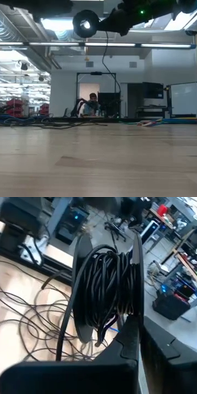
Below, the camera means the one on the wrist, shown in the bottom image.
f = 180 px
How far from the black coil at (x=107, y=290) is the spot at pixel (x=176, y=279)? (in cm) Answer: The vector from the spot at pixel (x=176, y=279) to the black coil at (x=107, y=290) has a length of 331.5cm.
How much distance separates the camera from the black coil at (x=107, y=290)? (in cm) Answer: The distance between the lens and the black coil at (x=107, y=290) is 10.7cm.
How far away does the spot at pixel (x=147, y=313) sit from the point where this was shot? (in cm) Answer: In camera coordinates, the spot at pixel (x=147, y=313) has a depth of 250.6cm.
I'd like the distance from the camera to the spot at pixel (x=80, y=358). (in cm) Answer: The estimated depth of the spot at pixel (x=80, y=358) from the camera is 40.2cm.
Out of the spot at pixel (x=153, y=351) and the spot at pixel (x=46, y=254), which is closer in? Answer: Of the spot at pixel (x=153, y=351) and the spot at pixel (x=46, y=254), the camera is closer to the spot at pixel (x=153, y=351).
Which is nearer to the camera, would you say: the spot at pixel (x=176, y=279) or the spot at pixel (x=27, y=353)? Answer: Looking at the spot at pixel (x=176, y=279) and the spot at pixel (x=27, y=353), the camera sits closer to the spot at pixel (x=27, y=353).
